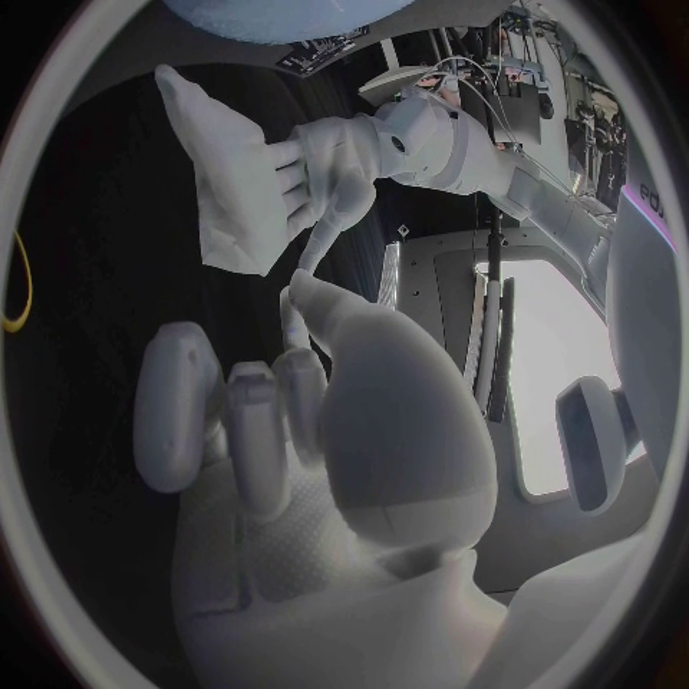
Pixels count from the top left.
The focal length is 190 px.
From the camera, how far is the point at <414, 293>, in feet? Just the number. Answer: 6.6
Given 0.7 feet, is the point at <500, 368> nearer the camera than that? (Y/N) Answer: N
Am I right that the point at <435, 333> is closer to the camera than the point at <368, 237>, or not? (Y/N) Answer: Y
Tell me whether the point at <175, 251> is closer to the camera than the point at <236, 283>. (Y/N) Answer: Y
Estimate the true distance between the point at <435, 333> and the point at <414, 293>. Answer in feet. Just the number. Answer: 1.7
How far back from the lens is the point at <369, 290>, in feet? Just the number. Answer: 6.1
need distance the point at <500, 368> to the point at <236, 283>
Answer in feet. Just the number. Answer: 2.7
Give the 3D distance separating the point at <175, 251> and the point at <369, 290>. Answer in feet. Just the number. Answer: 5.5
